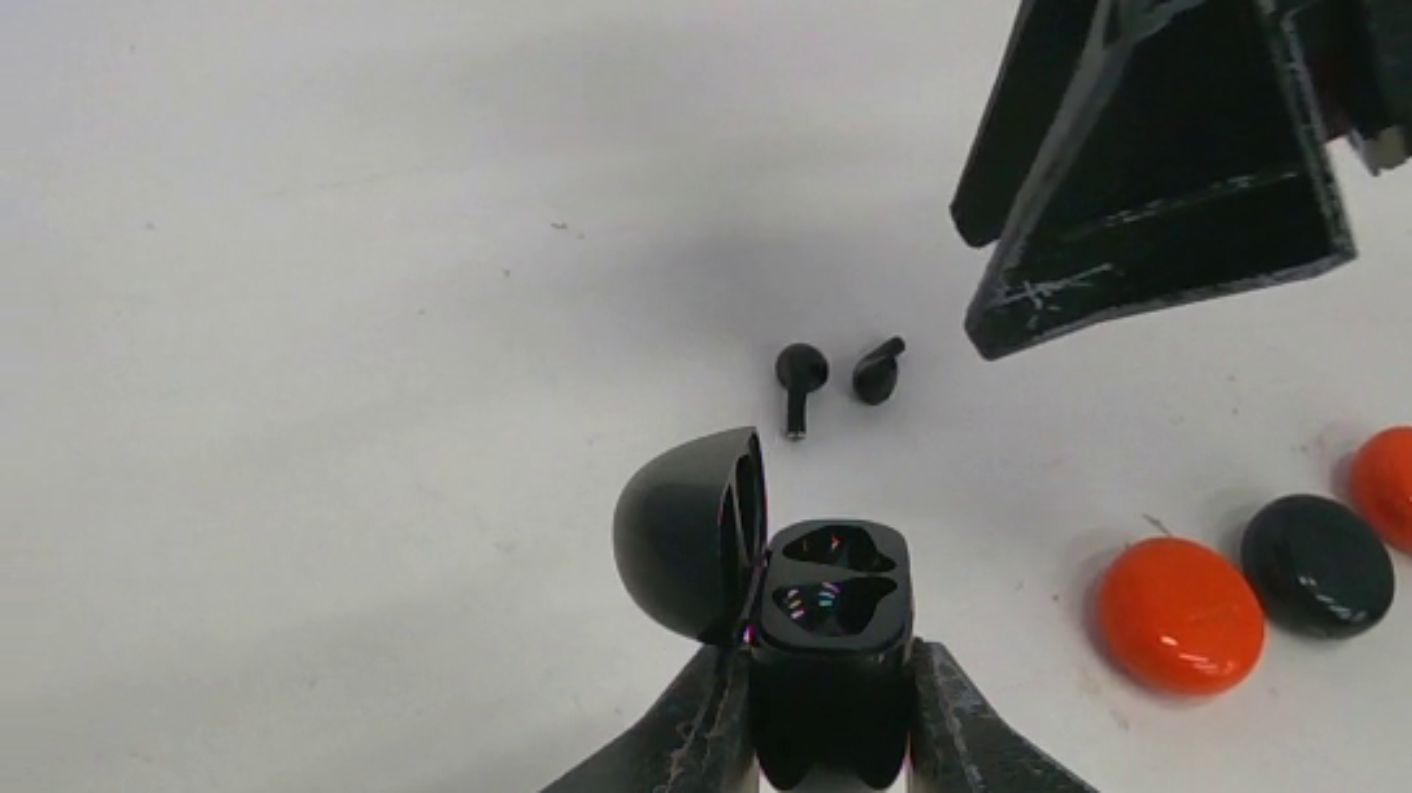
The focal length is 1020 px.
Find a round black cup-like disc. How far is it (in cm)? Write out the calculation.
Location: (1314, 562)
Edges: (1280, 500), (1356, 634)
Size in the image = √((1356 − 1280)² + (634 − 500)²) = 154 px
Actual size ≈ 4.7 cm
Depth = focal length × actual size ÷ size in the image = 1020 × 4.7 ÷ 154 = 31.1 cm
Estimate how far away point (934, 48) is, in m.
0.44
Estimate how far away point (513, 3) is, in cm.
38.1
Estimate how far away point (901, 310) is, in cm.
34.9
